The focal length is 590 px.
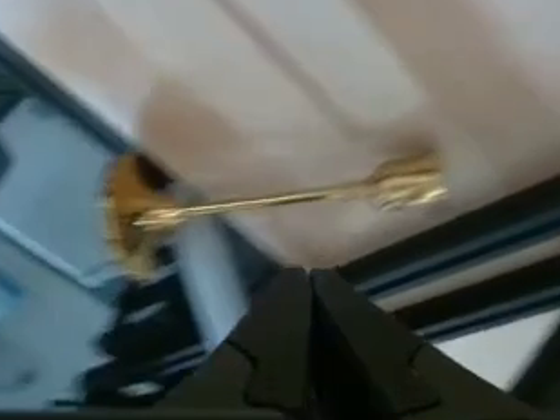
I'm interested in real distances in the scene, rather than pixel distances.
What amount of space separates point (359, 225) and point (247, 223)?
66 millimetres

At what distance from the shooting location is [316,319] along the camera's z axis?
8.5cm

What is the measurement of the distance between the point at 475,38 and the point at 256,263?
0.641 feet

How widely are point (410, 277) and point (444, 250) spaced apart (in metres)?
0.028

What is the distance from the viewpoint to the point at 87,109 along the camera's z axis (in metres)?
0.300

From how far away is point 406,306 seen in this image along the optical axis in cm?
36.3

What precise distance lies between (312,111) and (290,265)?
0.407 feet

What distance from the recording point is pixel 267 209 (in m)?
0.337

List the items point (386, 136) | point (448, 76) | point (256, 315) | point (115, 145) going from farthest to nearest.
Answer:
1. point (115, 145)
2. point (386, 136)
3. point (448, 76)
4. point (256, 315)

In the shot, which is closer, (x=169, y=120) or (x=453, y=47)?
(x=453, y=47)

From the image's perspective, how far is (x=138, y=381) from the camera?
1.583 feet

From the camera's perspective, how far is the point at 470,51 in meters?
0.245

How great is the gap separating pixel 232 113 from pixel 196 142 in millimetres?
30

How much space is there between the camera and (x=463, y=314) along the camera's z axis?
13.63 inches

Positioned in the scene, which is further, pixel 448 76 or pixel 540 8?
pixel 448 76

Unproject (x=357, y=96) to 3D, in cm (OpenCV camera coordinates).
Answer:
(3.6, -5.2, 27.0)

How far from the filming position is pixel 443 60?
25.0 cm

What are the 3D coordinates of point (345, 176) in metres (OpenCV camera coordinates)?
(0.034, -0.018, 0.310)

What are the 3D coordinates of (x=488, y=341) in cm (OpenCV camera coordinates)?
(12.6, 8.0, 36.4)

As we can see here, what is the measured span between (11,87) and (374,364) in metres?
0.286

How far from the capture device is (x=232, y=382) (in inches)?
2.47

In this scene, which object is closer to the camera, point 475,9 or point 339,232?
point 475,9

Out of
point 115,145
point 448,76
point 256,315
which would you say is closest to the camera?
point 256,315
